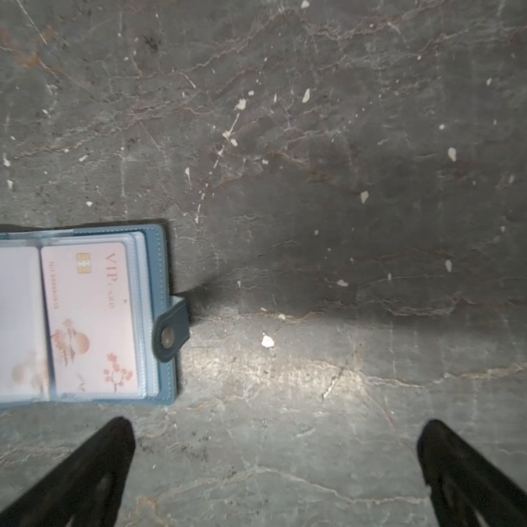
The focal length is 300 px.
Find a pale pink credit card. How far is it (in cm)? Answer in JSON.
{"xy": [86, 277], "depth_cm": 17.8}
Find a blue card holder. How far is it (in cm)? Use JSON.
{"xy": [168, 328], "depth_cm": 14.7}
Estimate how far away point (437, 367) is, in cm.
17.0
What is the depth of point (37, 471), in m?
0.203
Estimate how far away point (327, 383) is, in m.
0.177
